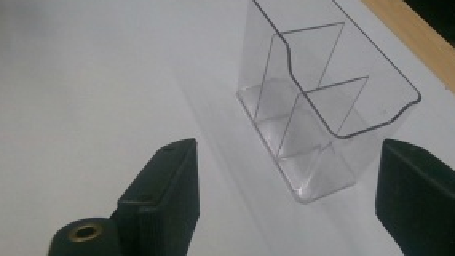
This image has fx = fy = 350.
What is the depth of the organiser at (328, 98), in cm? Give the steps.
True span ≈ 13.7 cm
Opposite edges: (246, 23), (372, 161)
Apparent span = √((372 - 246)² + (161 - 23)²) = 187 px
Depth = focal length · true span / apparent span = 350 · 13.7 / 187 = 25.6 cm
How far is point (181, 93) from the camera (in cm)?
31.5
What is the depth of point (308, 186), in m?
0.256
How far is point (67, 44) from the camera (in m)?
0.326
